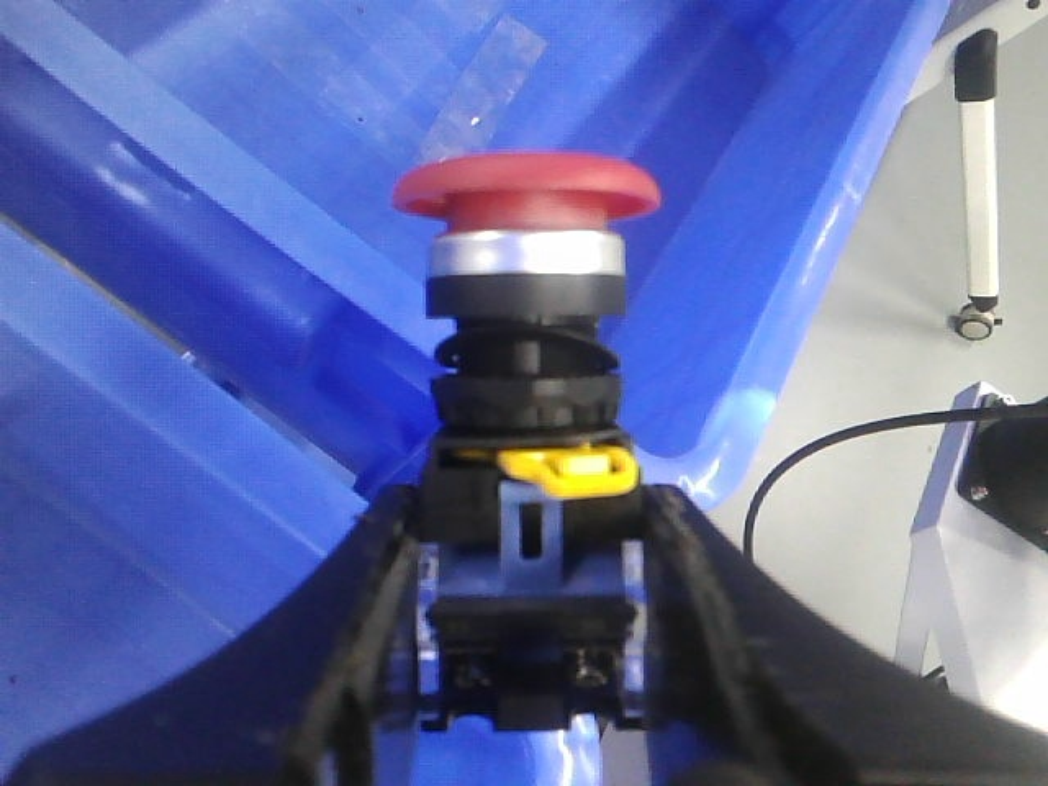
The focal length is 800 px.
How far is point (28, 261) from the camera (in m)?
0.181
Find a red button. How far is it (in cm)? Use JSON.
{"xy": [528, 187], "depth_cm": 10.7}
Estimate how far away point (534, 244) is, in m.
0.109
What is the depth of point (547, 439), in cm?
11.1
